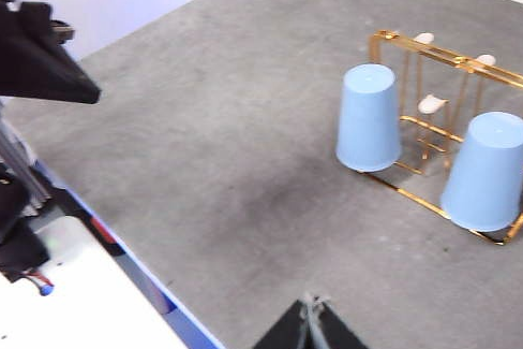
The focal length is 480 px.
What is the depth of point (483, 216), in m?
0.509
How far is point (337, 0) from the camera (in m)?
0.925
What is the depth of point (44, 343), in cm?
53.7
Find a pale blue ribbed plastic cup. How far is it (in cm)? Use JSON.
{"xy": [480, 198], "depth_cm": 49.4}
